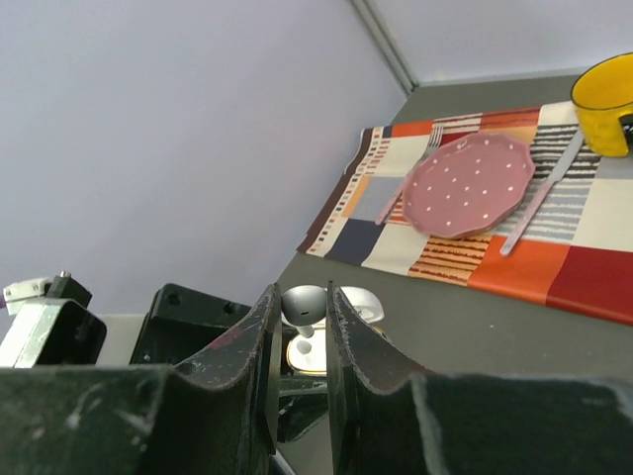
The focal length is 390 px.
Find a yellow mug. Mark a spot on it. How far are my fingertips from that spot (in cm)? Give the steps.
Where the fingertips would meet: at (306, 293), depth ~ 14.9 cm
Yellow mug: at (603, 91), depth ~ 45.6 cm
Forward = object depth - fingertip depth = 45.6 - 14.9 = 30.7 cm
Right of the fingertips ~ 34.6 cm
Down from the fingertips ~ -19.8 cm
Total distance = sqrt(forward**2 + right**2 + down**2) = sqrt(30.7**2 + 34.6**2 + (-19.8)**2) = 50.3 cm
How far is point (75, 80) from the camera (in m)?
0.542
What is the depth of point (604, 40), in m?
0.554
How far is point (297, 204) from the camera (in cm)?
79.9
